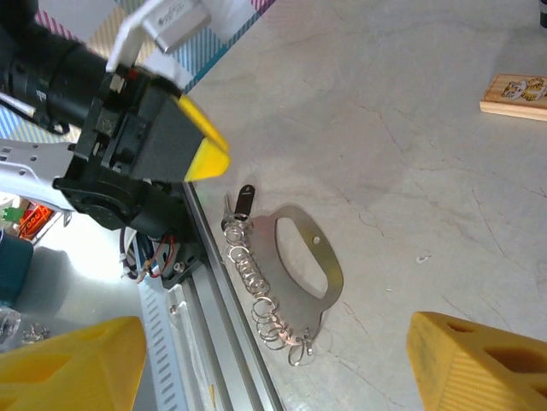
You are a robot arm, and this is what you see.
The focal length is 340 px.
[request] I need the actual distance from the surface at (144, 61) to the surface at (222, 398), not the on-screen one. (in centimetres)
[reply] Approximately 57.5 centimetres.
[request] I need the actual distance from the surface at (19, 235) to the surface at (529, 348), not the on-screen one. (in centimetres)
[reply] Approximately 93.9 centimetres.
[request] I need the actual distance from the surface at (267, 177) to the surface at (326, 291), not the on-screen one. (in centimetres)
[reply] Approximately 16.1 centimetres.
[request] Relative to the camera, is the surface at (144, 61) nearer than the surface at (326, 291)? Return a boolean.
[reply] False
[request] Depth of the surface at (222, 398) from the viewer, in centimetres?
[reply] Approximately 31.1 centimetres.
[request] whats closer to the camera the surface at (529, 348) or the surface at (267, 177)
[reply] The surface at (529, 348).
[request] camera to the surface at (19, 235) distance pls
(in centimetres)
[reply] Approximately 76.5 centimetres.
